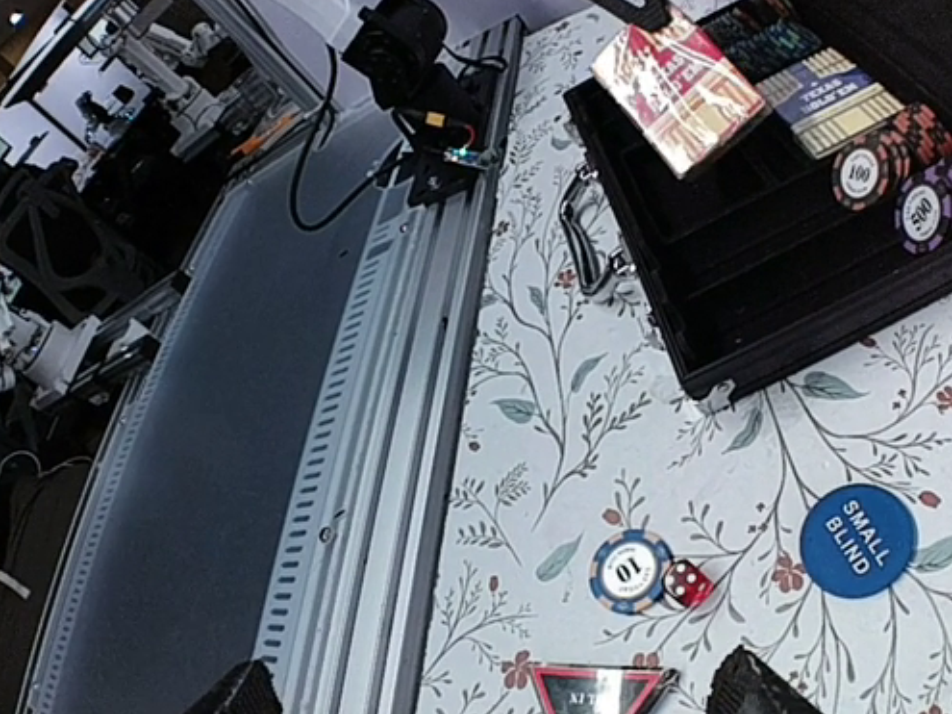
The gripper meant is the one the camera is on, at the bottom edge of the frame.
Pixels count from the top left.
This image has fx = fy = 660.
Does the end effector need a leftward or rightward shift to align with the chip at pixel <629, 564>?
Looks like right.

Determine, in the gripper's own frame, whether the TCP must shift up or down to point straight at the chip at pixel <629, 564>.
Move the gripper down.

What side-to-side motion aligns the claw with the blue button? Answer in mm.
151 millimeters to the right, roughly.

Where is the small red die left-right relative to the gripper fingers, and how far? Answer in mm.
82 millimeters to the right or so.

